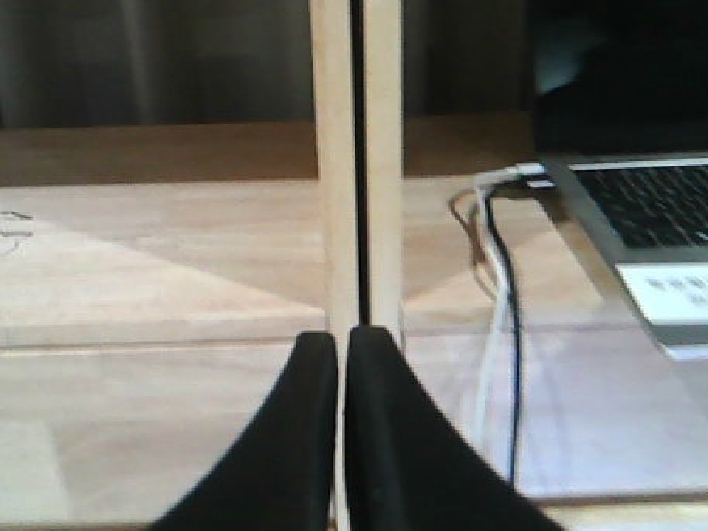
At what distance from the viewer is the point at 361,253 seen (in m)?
0.426

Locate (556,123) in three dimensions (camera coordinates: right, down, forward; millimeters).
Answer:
(155, -109, 581)

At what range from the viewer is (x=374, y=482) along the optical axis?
0.263 ft

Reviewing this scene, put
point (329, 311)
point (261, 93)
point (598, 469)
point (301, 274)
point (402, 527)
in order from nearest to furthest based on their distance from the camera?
point (402, 527), point (329, 311), point (301, 274), point (598, 469), point (261, 93)

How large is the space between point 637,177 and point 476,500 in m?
0.515

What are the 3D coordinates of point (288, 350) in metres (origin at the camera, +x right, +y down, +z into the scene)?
(-0.037, 0.049, 0.447)

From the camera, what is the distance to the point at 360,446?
94 millimetres

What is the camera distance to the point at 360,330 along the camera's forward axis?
114 mm

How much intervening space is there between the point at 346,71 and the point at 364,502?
30.7 centimetres

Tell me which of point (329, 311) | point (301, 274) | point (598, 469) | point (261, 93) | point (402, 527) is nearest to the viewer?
point (402, 527)

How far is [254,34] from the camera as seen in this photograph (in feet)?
2.400

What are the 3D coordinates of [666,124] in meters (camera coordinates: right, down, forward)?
(0.239, -0.108, 0.585)

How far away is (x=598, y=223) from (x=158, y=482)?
322 mm

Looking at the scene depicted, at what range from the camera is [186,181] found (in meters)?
0.589

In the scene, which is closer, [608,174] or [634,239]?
[634,239]

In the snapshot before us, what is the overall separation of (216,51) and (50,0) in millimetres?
160

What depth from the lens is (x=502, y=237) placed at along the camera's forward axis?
504 mm

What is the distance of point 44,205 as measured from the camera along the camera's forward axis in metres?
0.560

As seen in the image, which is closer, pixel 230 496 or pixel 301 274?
pixel 230 496

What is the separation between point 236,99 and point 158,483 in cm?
40.2

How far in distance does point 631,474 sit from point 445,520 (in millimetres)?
489

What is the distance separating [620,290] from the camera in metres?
0.441
